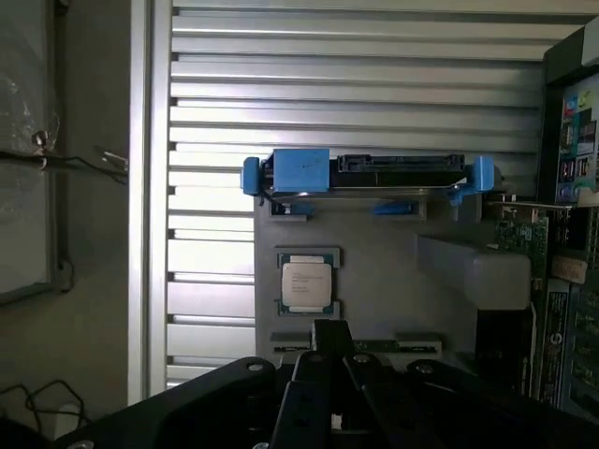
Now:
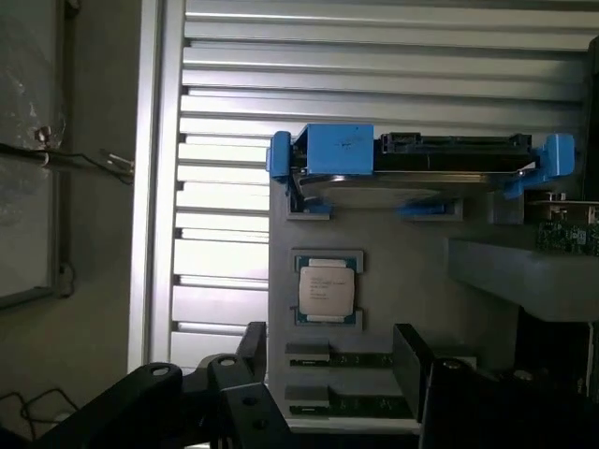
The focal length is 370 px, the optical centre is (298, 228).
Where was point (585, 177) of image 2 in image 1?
[539, 177]
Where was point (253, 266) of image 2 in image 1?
[242, 262]
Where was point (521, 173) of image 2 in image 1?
[456, 187]
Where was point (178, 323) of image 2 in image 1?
[173, 315]
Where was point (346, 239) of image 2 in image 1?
[325, 237]
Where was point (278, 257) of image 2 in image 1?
[262, 255]
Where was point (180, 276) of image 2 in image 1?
[174, 273]
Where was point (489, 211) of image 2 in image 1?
[454, 210]
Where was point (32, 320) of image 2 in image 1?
[33, 315]
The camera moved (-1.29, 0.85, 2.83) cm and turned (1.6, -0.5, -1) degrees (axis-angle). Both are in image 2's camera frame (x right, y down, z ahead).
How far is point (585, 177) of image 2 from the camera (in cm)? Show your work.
In image 1: (539, 177)
Lens distortion: small
With the camera's turn undone = (539, 177) rotated by (-1.6, 0.5, 1) degrees = (544, 191)
Parallax in x = 544 - 585 = -41 px
Pixels from centre = 544 - 298 = 246 px
Depth = (focal length · move right - pixels from centre · move ahead) / parallax = (370 · (-1.29) - 246 · 2.83) / (-41) = (-477.3 - 696.18) / (-41) = -1173.48 / (-41) = 28.6 cm
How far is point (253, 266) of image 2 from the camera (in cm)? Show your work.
In image 1: (242, 262)
Lens distortion: small
With the camera's turn undone = (242, 262) rotated by (-1.6, 0.5, 1) degrees = (244, 271)
Parallax in x = 244 - 253 = -9 px, too small to triangulate
Depth ≈ 30.7 cm
